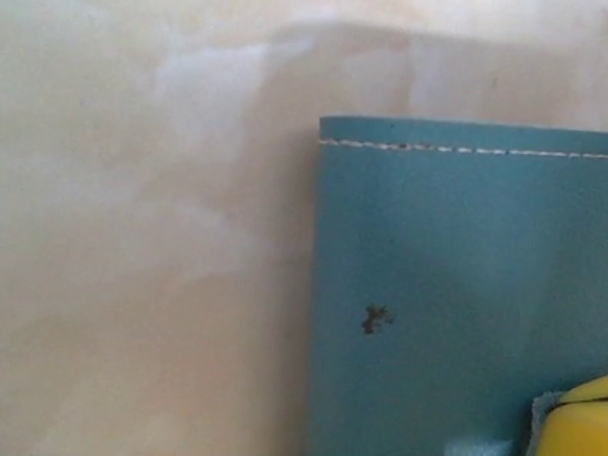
<question>Camera-to-point at (168, 401) range?</question>
<answer>8.2 cm.</answer>
<question>Tell me how far into the scene the point at (425, 202) sits, measured from the camera.</question>
<answer>7.6 cm.</answer>
<question>What's the distance to the point at (85, 304) from the camera position?</question>
<answer>7.6 cm.</answer>
